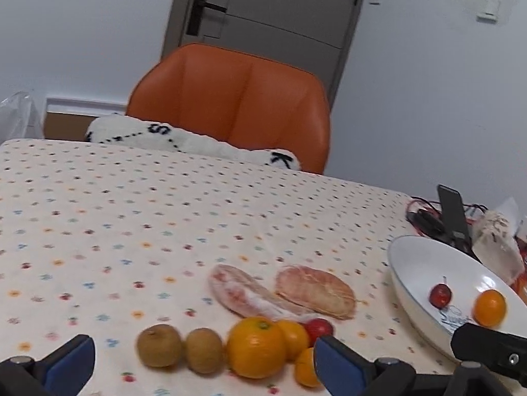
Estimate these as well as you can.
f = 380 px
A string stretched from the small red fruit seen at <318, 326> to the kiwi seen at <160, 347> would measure 11 cm.
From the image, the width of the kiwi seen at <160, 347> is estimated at 3 cm.
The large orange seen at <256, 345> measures 4 cm across.
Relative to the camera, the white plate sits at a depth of 37 cm.
